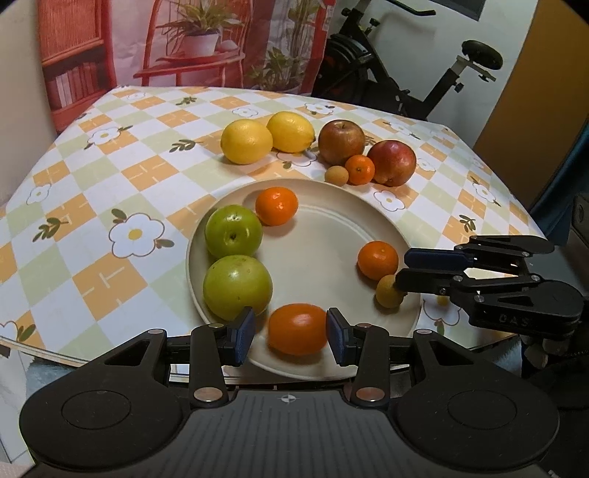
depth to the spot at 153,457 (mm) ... 37
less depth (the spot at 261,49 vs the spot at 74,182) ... spot at 74,182
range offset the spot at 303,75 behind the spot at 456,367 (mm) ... 1117
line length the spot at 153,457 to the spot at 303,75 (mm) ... 1461
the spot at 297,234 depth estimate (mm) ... 258
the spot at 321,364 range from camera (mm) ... 173
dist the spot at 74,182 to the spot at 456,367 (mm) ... 387
